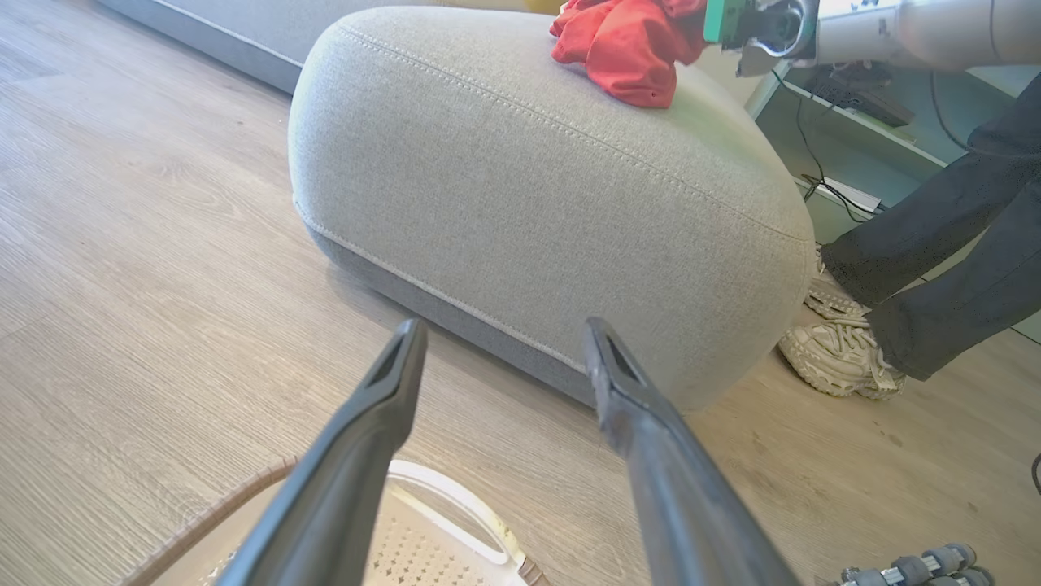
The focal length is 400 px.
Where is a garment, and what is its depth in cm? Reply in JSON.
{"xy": [627, 37], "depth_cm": 35.5}
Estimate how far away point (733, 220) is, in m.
0.34
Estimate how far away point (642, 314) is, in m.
0.39
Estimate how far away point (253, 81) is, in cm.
96.3
